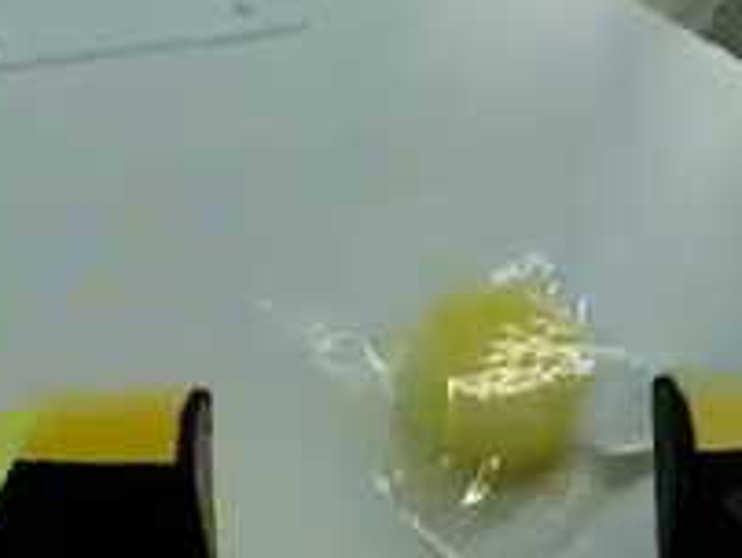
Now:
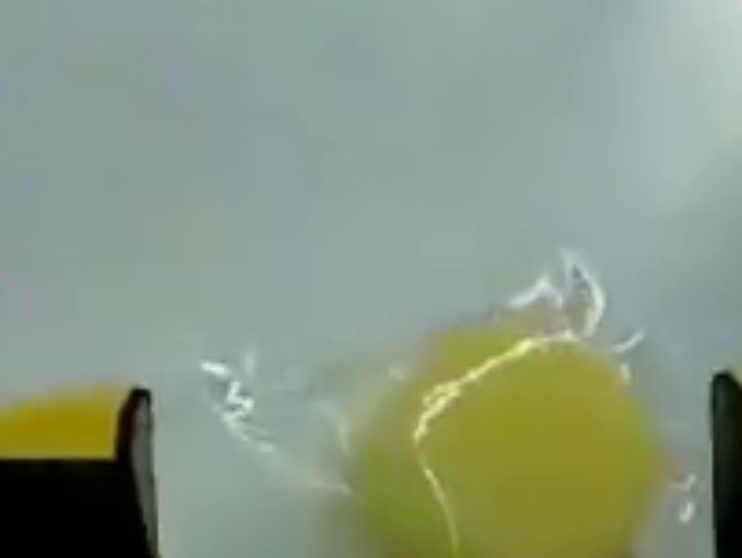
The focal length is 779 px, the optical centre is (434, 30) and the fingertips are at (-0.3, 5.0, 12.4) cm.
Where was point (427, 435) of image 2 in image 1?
[439, 353]
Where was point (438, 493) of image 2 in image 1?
[453, 398]
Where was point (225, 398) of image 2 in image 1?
[309, 349]
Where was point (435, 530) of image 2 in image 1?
[448, 410]
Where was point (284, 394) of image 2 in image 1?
[350, 343]
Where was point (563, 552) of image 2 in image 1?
[548, 433]
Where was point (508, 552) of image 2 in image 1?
[507, 436]
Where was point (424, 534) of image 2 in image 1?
[442, 414]
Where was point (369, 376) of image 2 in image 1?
[400, 340]
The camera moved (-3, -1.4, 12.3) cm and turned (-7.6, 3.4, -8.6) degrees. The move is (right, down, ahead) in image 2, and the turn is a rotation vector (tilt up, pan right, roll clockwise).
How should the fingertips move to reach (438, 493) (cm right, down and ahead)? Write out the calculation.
Match in image 1: (453, 398)
Lens distortion: too large to triangulate
Estimated depth ≈ 15.6 cm
Right of the camera ≈ 0.1 cm
Down from the camera ≈ 10.6 cm
Offset = (right, down, depth) − fingertips = (0.1, 10.6, 15.6) − (-0.3, 5.0, 12.4) = (0.4, 5.6, 3.2) cm
Would the fingertips close on that exact spot? no
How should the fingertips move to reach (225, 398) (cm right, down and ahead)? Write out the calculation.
Match in image 1: (309, 349)
Lens distortion: noticeable, but triangulation still works here
Without the rotation = (309, 349) rotated by (7.6, -3.4, 8.6) degrees = (230, 213)
Parallax in y = 213 − 398 = -185 px
Pixels from centre = 213 − 30 = 183 px
Depth = (focal length × move down − pixels from centre × move ahead) / parallax = (779 × (-1.4) − 183 × 12.3) / (-185) = (-1090.6 − 2250.9) / (-185) = -3341.5 / (-185) = 18.1 cm
Right of the camera ≈ -5.4 cm
Down from the camera ≈ 9.5 cm
Offset = (right, down, depth) − fingertips = (-5.4, 9.5, 18.1) − (-0.3, 5.0, 12.4) = (-5.1, 4.5, 5.7) cm
Would the fingertips close on that exact spot? no
